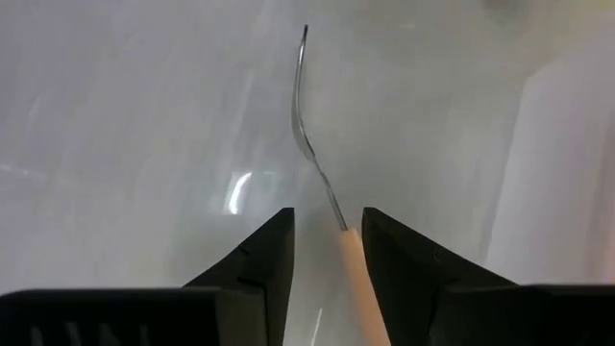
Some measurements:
Question: How far apart are the orange-handled fork seen at [356, 264] and the spot at pixel [69, 46] in real space, point to point? In m, please.
Answer: 0.186

Question: Can you measure the spot at pixel [263, 104] to the spot at pixel [410, 328]? In m, please.
Answer: 0.121

Question: Find the depth of the orange-handled fork seen at [356, 264]. In m, please.
Answer: 0.156

Question: If I'm looking through this camera, how far away is the spot at pixel [69, 46]? In m, please.
Answer: 0.161

Question: the depth at the spot at pixel [215, 163]? In m, please.
Answer: 0.158

